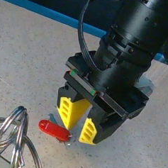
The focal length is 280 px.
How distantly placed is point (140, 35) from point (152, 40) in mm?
13

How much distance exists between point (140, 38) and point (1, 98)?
0.703 ft

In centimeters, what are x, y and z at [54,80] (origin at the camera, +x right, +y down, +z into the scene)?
(-5.2, -0.5, 48.4)

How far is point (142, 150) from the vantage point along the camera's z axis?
46.0 cm

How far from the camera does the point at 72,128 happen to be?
1.353ft

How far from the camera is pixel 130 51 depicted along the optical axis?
0.905 ft

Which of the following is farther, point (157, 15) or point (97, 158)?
point (97, 158)

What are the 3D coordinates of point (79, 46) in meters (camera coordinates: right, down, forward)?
(-0.012, -0.083, 0.637)

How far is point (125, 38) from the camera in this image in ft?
0.89

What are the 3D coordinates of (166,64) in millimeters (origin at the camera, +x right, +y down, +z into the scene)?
(245, -55, 851)

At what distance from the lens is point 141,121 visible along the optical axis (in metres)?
0.53

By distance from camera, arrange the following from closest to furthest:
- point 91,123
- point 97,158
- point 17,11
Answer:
1. point 91,123
2. point 97,158
3. point 17,11

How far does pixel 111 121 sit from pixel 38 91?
0.536 feet

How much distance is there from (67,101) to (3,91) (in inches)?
4.41

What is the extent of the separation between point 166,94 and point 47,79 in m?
0.34

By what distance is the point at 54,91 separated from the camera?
18.07 inches

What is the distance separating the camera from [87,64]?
0.31 meters

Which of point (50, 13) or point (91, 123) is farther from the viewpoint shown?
point (50, 13)

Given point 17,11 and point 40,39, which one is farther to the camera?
point 17,11

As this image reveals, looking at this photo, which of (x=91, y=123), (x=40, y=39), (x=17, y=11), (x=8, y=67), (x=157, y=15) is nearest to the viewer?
(x=157, y=15)

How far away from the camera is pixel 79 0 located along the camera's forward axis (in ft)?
2.47

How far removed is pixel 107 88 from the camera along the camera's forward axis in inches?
11.69

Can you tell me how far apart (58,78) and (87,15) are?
343 mm
